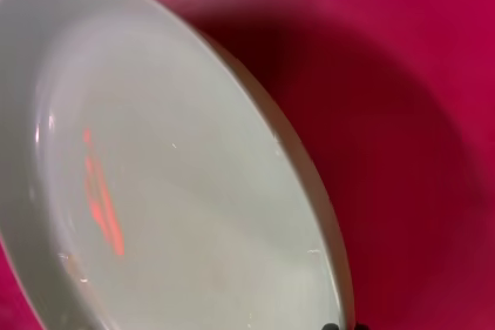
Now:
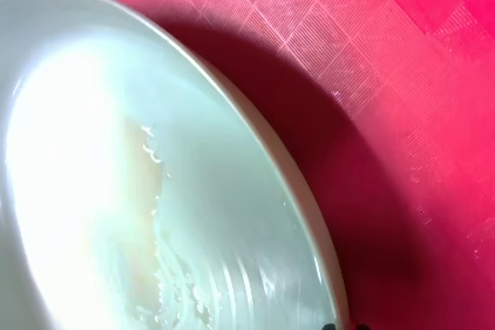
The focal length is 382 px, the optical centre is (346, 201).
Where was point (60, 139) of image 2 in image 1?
out of view
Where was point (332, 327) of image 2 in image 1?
on the gripper
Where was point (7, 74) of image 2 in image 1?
out of view
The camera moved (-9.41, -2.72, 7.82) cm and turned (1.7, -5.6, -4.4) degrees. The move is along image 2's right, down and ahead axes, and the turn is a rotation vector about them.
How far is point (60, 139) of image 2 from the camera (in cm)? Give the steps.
Match in image 1: out of view, so can't triangulate
Depth ≈ 13.4 cm
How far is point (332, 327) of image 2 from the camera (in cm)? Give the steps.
Match in image 1: it moves with the camera, so can't triangulate
Depth ≈ 8.7 cm
